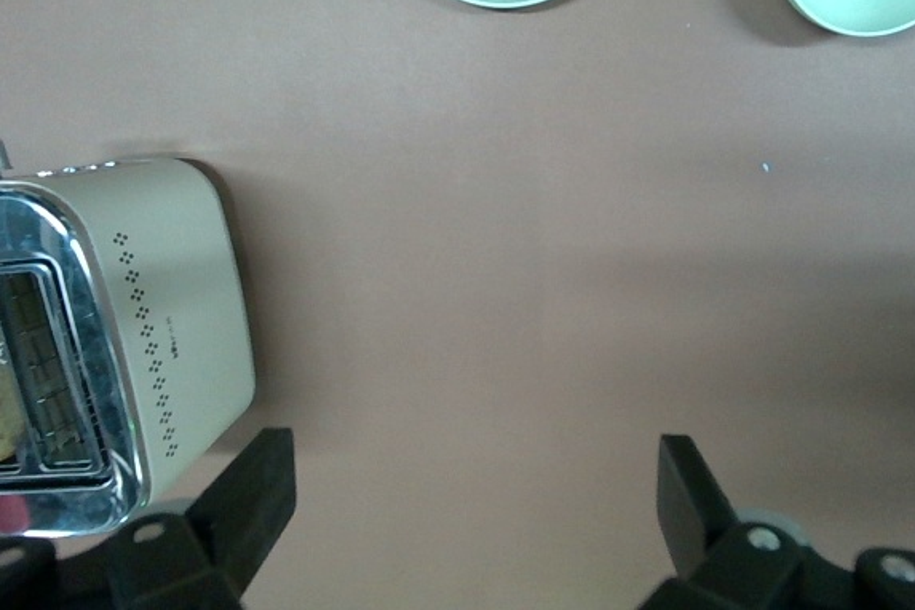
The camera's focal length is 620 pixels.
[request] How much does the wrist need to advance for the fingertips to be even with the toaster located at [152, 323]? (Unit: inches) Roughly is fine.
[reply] 10 inches.
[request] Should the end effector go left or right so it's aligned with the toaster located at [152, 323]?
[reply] Left.
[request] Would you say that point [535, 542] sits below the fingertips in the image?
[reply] Yes.
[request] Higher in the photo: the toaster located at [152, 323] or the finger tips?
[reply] In the photo, the toaster located at [152, 323] appears higher than the finger tips.
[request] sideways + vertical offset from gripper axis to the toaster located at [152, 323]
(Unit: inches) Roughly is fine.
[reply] Left: 10 inches, down: 1 inch.
